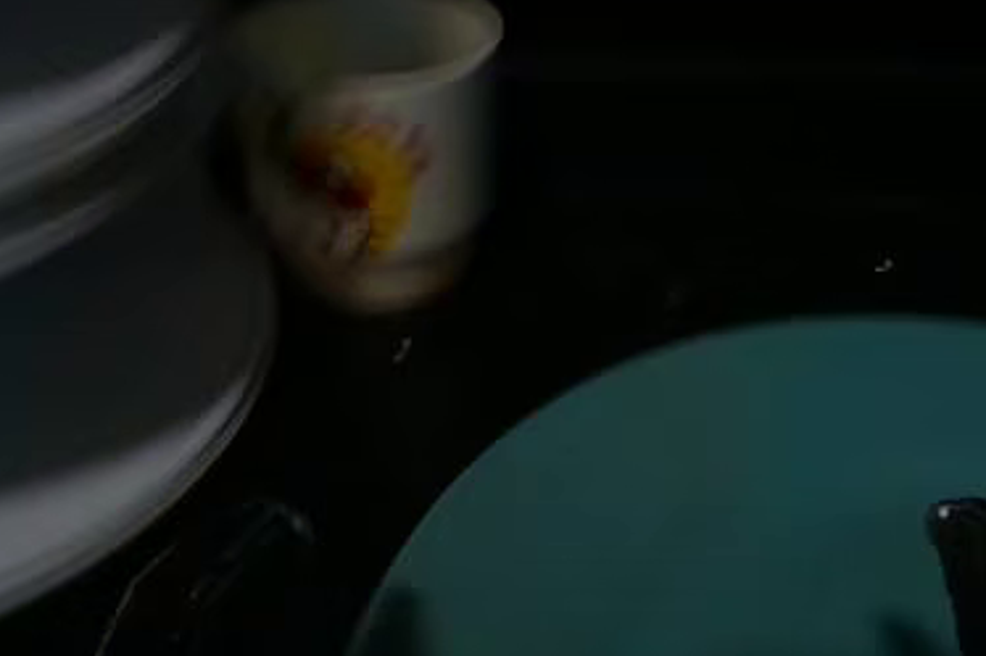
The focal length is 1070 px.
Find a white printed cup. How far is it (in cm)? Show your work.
Position in the image: (365, 101)
Edges: (243, 144), (486, 144)
Size in the image = 486 - 243 = 243 px
Physical size ≈ 7.4 cm
Depth = focal length * physical size / size in the image = 1070 * 7.4 / 243 = 32.6 cm
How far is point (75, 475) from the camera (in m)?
0.276
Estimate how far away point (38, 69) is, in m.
0.213
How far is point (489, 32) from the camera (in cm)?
33.6
